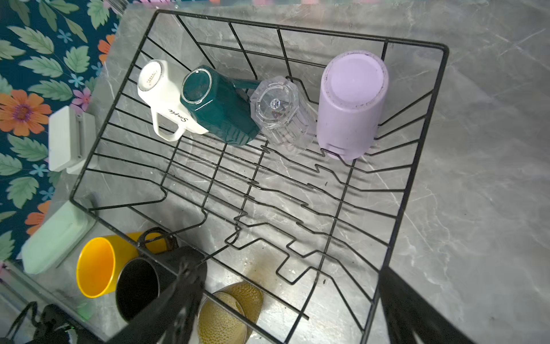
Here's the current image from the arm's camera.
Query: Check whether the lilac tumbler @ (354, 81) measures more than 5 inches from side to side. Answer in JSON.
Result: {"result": false}
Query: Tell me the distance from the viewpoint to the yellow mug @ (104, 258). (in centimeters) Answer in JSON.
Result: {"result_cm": 32.4}
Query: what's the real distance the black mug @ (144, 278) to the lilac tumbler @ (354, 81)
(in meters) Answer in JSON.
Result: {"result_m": 0.399}
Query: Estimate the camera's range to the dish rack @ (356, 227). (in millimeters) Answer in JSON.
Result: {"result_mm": 289}
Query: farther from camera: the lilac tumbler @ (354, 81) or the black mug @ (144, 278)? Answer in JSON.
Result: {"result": "black mug"}
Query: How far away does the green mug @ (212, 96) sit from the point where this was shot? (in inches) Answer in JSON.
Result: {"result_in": 9.4}
